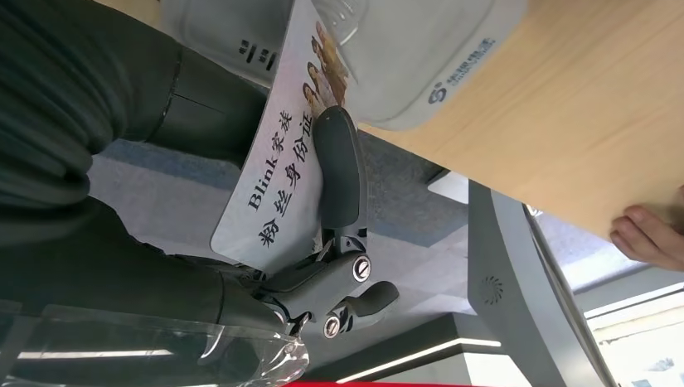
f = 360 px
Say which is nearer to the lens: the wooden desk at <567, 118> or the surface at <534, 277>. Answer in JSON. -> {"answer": "wooden desk at <567, 118>"}
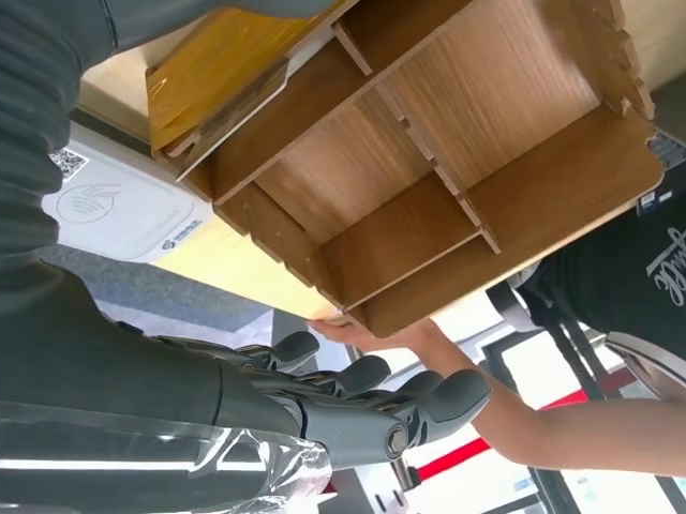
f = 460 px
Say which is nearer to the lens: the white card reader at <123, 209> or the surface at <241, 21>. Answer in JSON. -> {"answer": "surface at <241, 21>"}
